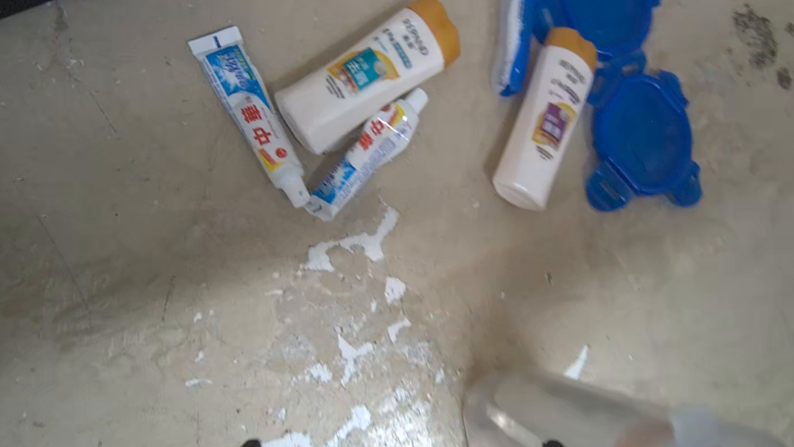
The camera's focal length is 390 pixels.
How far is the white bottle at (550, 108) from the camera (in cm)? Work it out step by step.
Real size ≈ 12.1 cm
Edges: (515, 205), (578, 33)
Size in the image = √((578 - 515)² + (205 - 33)²) = 183 px
Depth = focal length × real size / size in the image = 390 × 12.1 / 183 = 25.8 cm
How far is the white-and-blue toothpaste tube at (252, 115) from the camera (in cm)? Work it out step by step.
Real size ≈ 10.7 cm
Edges: (211, 33), (298, 207)
Size in the image = √((298 - 211)² + (207 - 33)²) = 195 px
Depth = focal length × real size / size in the image = 390 × 10.7 / 195 = 21.4 cm
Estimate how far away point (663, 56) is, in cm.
31.5
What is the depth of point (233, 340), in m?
0.22
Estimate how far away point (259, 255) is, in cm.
22.3
